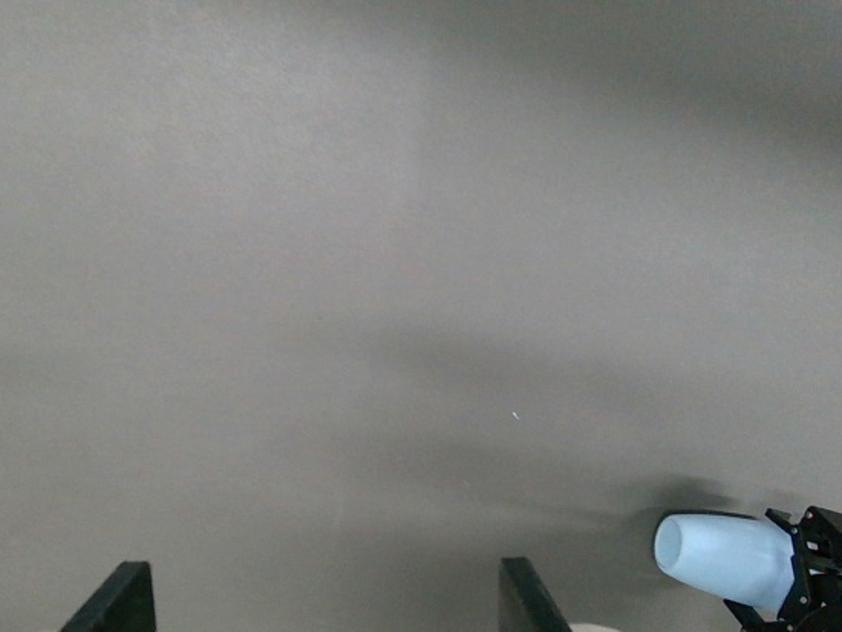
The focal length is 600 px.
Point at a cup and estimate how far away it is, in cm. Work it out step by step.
Pixel: (721, 556)
Opposite edges: (713, 594), (736, 516)
Size in pixels = sqrt((736 - 713)^2 + (594 - 516)^2) = 81 px
Physical size: about 7.1 cm
Distance = focal length * physical size / size in pixels = 600 * 7.1 / 81 = 52.6 cm
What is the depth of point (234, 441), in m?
0.531
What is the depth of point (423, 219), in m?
0.475
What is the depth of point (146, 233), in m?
0.478
